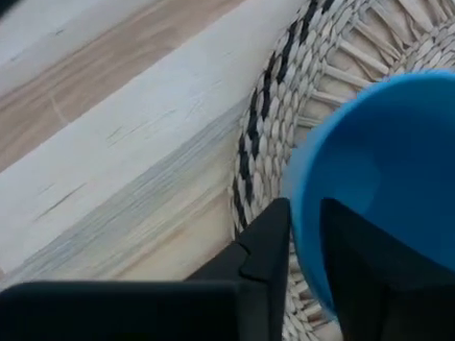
**Question:** left/right + up/down from the tool axis to the blue cup seen at (430, 153)
Report lengths in centimeters. Answer in JSON. Positive means right and up.
**Answer:** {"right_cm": 5.3, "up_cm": 0.9}

**Question:** How far does the TCP still need to travel forward to reach the level of the blue cup seen at (430, 153), in centimeters? Answer in JSON.
**Answer:** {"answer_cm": 3.4}

